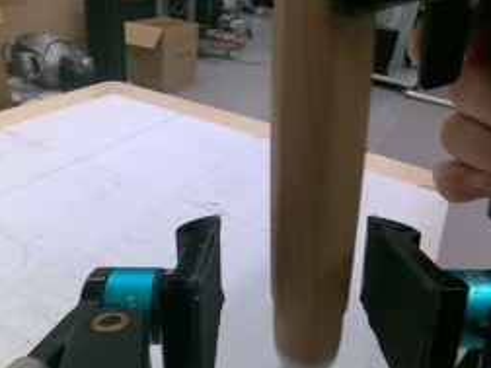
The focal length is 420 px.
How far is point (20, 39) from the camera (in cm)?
228.4
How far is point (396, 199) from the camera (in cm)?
46.5
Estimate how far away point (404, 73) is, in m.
3.375
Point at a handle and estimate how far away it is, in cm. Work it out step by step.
Pixel: (318, 193)
Edge pixels: (271, 185), (361, 185)
Apparent size = 361 - 271 = 90 px
Physical size ≈ 1.8 cm
Depth = focal length * physical size / apparent size = 420 * 1.8 / 90 = 8.4 cm
